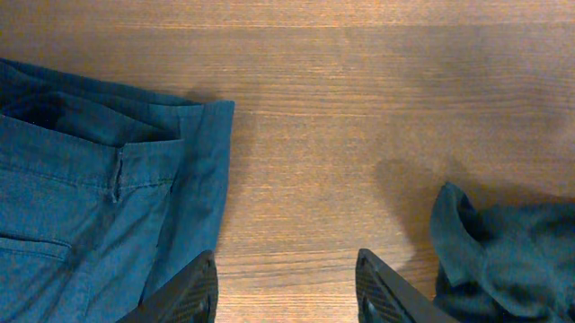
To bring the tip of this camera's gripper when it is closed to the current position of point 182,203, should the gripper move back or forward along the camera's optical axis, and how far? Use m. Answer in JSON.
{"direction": "forward", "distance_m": 0.163}

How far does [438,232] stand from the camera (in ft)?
0.848

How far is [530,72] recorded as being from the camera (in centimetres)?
31.4

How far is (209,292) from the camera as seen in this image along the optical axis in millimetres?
88

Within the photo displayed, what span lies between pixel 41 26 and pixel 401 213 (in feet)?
1.454

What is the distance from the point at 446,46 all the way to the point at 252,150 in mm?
242

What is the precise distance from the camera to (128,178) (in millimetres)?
232

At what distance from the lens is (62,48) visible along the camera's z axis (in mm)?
322

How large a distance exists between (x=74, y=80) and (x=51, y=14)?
104 millimetres

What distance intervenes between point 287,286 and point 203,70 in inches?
9.46

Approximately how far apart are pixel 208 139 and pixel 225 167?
0.030m

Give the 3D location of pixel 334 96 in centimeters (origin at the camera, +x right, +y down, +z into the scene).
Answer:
(4.9, -7.0, 31.0)

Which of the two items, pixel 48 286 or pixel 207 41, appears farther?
pixel 207 41

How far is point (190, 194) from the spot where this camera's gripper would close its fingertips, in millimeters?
187

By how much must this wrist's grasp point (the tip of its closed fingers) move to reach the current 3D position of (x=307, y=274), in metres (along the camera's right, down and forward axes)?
(0.019, 0.074, 0.184)

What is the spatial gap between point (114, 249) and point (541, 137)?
1.366 feet

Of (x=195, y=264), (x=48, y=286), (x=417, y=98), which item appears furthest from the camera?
(x=417, y=98)

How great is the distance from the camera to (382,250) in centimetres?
28.3

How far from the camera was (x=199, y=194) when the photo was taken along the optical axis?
260 mm

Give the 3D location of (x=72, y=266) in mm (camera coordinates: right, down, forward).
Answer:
(-173, 84, 231)

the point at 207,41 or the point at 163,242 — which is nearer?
the point at 163,242

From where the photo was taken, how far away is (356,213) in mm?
289

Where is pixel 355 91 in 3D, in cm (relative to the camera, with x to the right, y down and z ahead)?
(7.1, -7.6, 31.1)

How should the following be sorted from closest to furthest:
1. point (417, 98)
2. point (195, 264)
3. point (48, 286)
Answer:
point (195, 264) < point (48, 286) < point (417, 98)

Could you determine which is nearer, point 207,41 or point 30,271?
point 30,271

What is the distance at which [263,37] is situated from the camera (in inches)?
12.72

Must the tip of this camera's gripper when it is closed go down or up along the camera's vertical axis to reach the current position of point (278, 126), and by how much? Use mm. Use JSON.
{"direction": "up", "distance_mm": 71}
